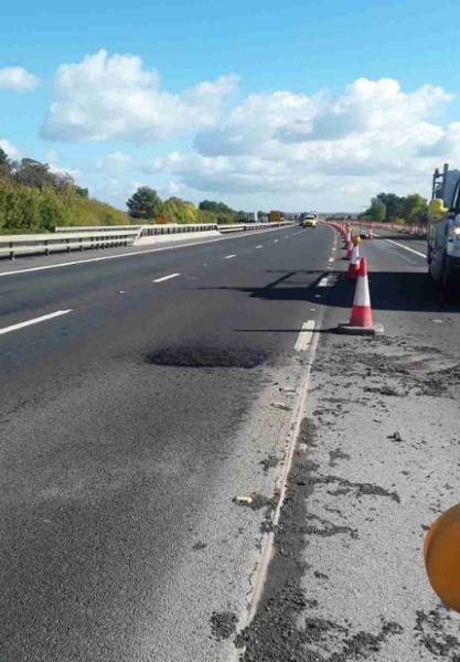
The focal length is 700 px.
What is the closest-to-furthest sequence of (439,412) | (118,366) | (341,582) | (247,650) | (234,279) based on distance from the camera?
(247,650)
(341,582)
(439,412)
(118,366)
(234,279)

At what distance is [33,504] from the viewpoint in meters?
3.92

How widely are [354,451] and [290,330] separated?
5.25 m

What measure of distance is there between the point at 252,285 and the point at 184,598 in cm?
1345

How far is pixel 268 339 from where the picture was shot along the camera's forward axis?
361 inches

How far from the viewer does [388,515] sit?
12.4 feet

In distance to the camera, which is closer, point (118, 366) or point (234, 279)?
point (118, 366)

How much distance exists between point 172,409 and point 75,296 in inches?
340

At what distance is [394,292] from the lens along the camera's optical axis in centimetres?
1489

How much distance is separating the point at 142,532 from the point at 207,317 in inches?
301

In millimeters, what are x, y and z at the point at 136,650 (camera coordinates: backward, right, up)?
(-2615, -349, -1189)

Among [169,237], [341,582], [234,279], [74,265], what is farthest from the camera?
[169,237]

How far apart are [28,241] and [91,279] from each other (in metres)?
10.3

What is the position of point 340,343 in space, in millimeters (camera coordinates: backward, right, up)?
(-9016, 1416, -163)

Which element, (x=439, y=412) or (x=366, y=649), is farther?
(x=439, y=412)

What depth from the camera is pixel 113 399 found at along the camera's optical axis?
6.18 m

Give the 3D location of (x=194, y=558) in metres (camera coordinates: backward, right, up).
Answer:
(-3.32, -0.17, -1.08)

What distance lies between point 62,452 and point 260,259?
2135 centimetres

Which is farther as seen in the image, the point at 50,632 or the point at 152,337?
the point at 152,337

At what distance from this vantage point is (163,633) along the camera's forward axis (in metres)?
2.72

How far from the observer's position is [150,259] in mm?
25797

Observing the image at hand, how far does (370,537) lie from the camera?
11.6ft

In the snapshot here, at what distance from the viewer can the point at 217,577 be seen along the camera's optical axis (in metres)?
3.15
